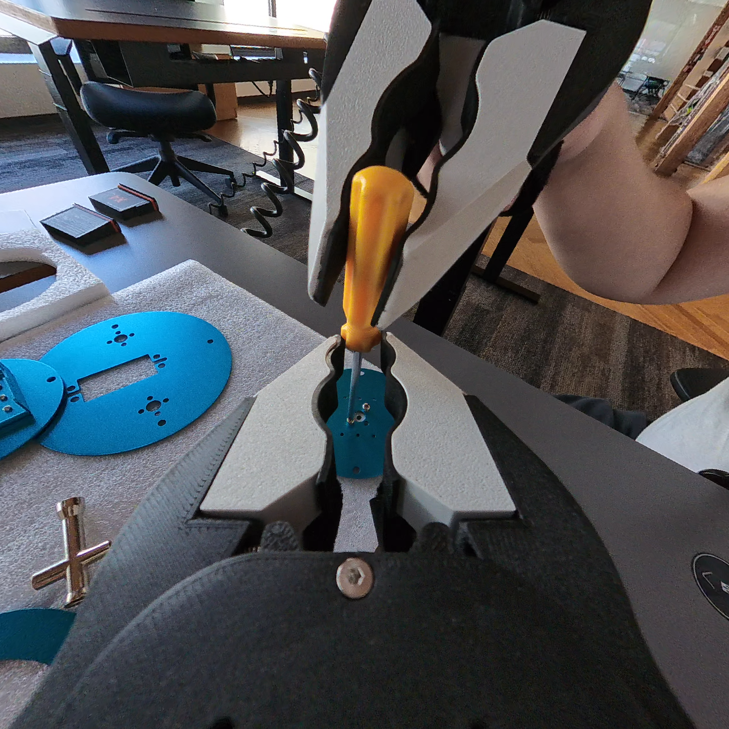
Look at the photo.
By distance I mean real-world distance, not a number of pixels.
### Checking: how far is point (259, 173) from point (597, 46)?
approx. 245.9cm

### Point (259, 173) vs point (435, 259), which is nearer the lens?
point (435, 259)

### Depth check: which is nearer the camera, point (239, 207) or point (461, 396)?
point (461, 396)

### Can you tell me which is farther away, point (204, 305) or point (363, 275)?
point (204, 305)

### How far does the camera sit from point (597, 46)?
approx. 8.6cm

